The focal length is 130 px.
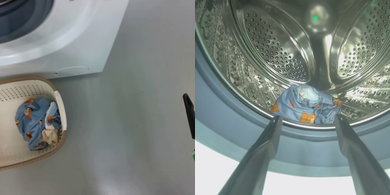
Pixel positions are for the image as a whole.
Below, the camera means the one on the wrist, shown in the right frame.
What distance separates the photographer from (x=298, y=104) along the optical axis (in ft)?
1.017

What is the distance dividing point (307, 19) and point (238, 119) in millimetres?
295

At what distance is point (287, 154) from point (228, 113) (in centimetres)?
9.0

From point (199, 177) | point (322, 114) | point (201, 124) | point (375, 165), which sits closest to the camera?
point (375, 165)

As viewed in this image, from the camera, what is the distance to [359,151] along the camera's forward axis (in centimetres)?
6.9

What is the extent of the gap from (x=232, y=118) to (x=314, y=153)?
11.6 centimetres

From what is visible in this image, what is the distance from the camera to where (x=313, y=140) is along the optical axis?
0.673 feet

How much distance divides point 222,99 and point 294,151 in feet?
0.369

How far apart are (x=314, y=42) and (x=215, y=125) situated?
31.5cm

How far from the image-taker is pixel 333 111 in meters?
0.307

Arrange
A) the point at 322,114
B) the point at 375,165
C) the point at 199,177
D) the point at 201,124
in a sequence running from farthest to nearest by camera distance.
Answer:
the point at 322,114, the point at 199,177, the point at 201,124, the point at 375,165

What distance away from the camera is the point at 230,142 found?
0.150m

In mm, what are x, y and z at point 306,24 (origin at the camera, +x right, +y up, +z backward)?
(37, 191, -343)

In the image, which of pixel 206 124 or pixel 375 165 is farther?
pixel 206 124

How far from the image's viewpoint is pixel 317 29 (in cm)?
34.5

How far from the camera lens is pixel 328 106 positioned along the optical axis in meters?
0.312

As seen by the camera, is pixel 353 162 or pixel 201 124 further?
pixel 201 124

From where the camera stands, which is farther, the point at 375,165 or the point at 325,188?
the point at 325,188

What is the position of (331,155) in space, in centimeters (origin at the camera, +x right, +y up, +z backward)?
(5.4, -8.1, -18.1)

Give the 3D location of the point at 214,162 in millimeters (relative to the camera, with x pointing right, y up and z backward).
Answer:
(-84, -70, -158)

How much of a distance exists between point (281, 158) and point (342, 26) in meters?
0.346

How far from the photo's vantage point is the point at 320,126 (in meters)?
0.227

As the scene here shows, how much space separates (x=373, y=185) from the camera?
0.177ft
